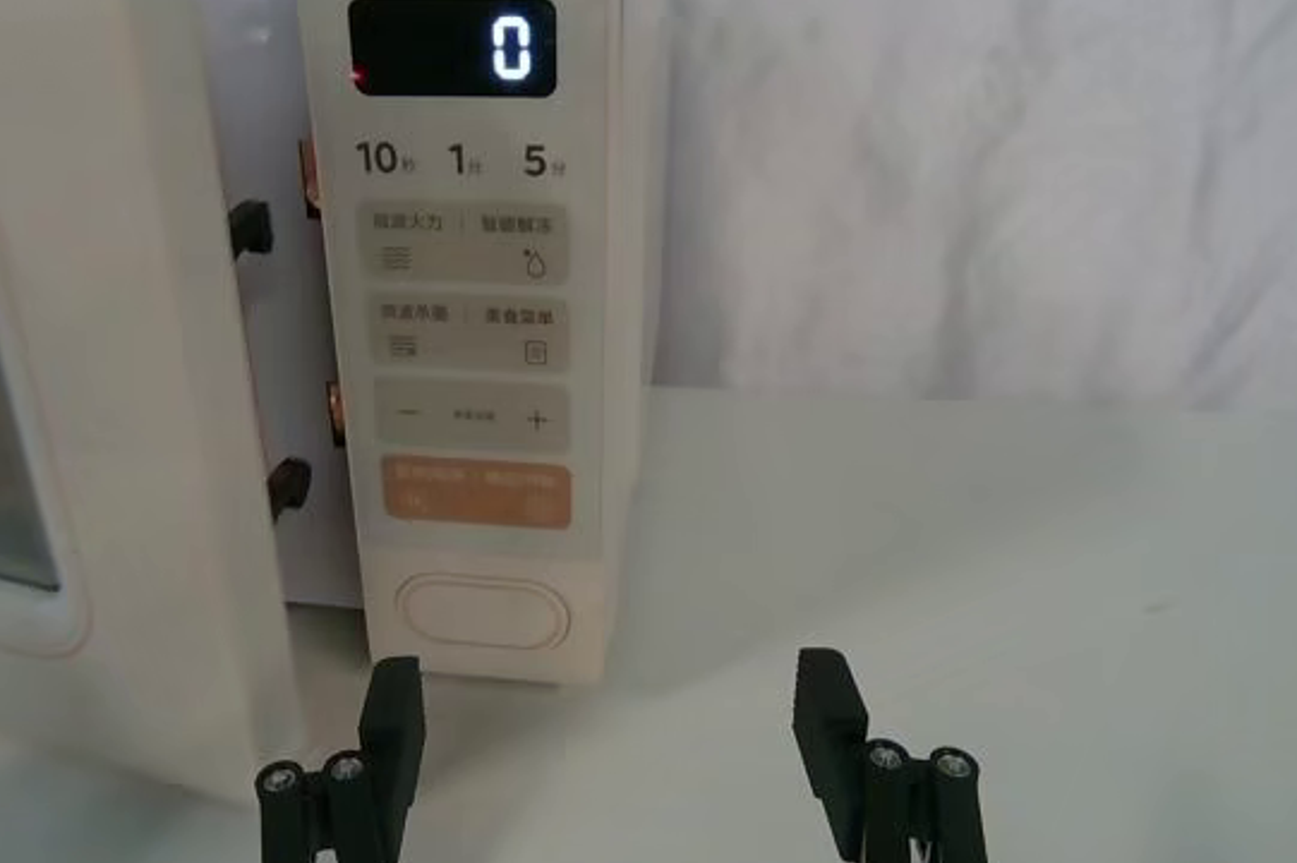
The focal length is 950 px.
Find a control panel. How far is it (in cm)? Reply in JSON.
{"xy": [485, 264], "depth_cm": 25.8}
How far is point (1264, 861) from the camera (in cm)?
27.6
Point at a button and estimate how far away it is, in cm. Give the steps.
Pixel: (485, 612)
Edges: (395, 604), (570, 620)
Size in pixels = √((570 - 395)² + (620 - 604)²) = 176 px
Physical size ≈ 5.8 cm
Depth = focal length × physical size / size in pixels = 950 × 5.8 / 176 = 31.3 cm
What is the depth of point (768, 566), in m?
0.404
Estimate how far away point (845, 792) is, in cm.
14.7
